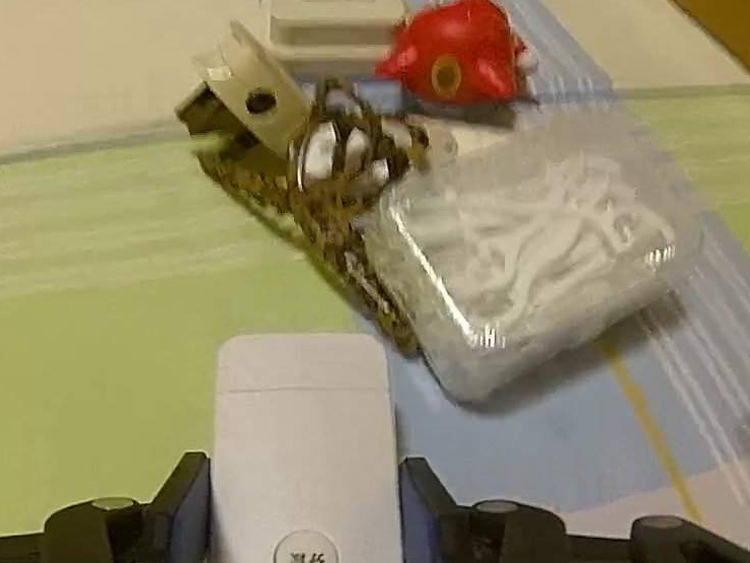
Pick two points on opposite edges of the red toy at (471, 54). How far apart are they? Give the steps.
Physical span ≈ 4.8 cm
Edge pixels: (405, 21), (520, 79)
Span in pixels = √((520 - 405)² + (79 - 21)²) = 129 px
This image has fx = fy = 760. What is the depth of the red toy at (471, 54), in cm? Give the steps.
Distance from the camera = focal length × physical span / span in pixels = 760 × 4.8 / 129 = 28.3 cm
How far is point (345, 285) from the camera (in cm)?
22.4
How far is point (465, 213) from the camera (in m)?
0.200
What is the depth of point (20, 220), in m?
0.247
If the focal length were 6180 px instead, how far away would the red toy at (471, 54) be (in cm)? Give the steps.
Distance from the camera = focal length × physical span / span in pixels = 6180 × 4.8 / 129 = 230.0 cm
